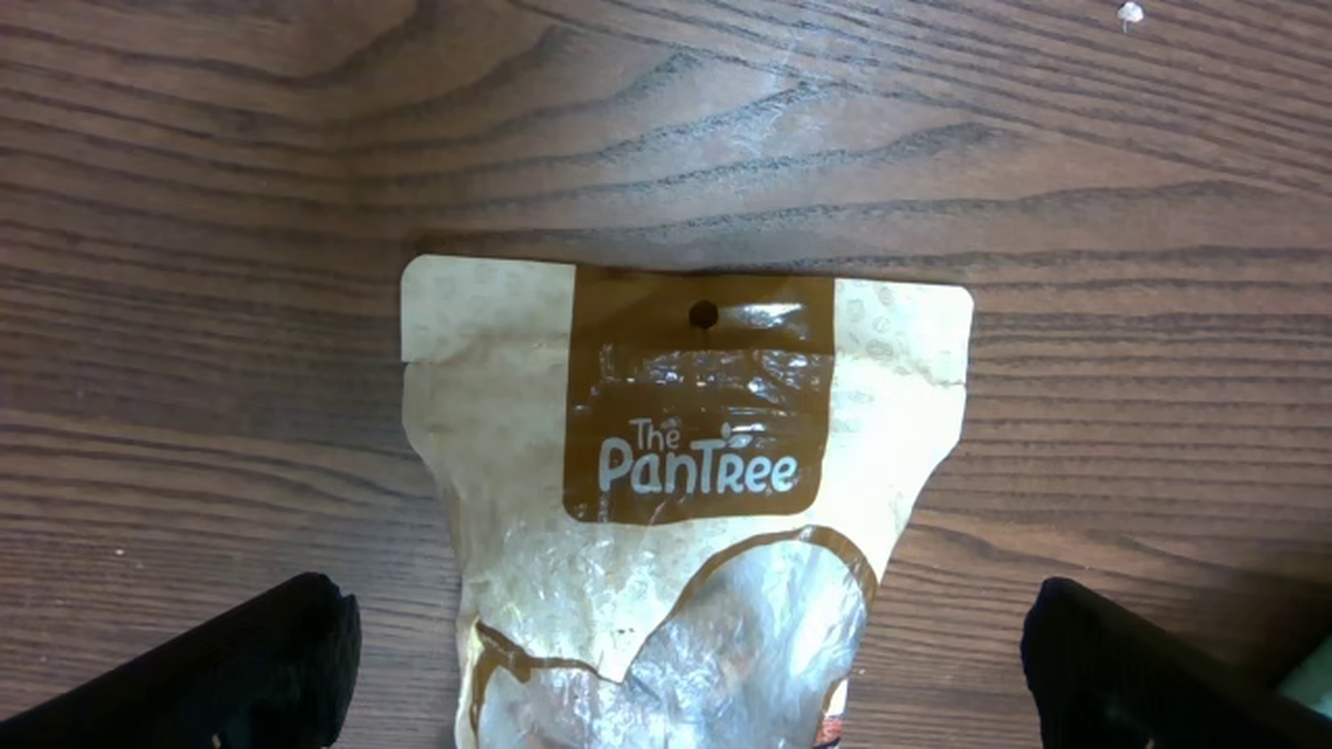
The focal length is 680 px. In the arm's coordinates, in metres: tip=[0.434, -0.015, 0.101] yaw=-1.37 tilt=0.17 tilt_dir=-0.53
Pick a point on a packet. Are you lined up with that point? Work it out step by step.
Packet: pixel (681, 429)
Going straight down, the gripper lands at: (628, 406)
Gap right in the image: about 0.013 m
Gap up in the image: about -0.006 m
Image right, in the arm's axes = (cos(yaw), sin(yaw)) = (cos(-1.37), sin(-1.37)) = (0.199, -0.980)
Image up, in the arm's axes = (-sin(yaw), cos(yaw)) = (0.980, 0.199)
Move = gap right * image right + gap up * image up = 0.013 * (0.199, -0.980) + (-0.006) * (0.980, 0.199) = (-0.003, -0.014) m
Target = tip + move = (0.434, -0.015) + (-0.003, -0.014) = (0.431, -0.029) m
Distance to move = sqrt((-0.003)^2 + (-0.014)^2) = 0.014 m
Lined up (within 0.02 m)? 0.014 < 0.02, so yes
